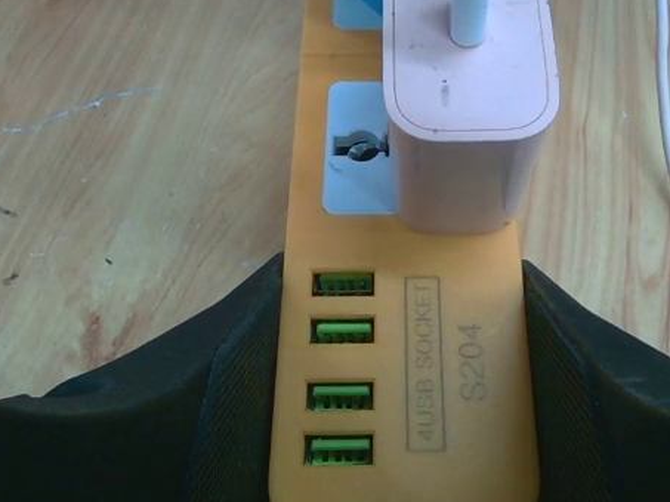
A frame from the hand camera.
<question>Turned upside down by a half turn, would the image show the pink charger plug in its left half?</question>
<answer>Yes.</answer>
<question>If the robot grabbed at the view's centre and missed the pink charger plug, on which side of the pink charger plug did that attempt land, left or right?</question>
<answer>Left.</answer>
